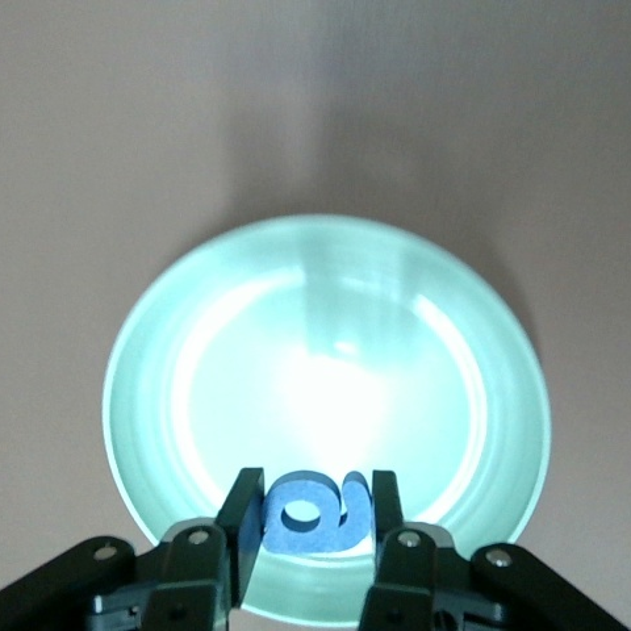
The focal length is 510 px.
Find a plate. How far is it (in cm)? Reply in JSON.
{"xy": [334, 347], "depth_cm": 23.7}
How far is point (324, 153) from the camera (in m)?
0.220
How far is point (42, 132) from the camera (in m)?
0.226
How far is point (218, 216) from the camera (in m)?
0.230
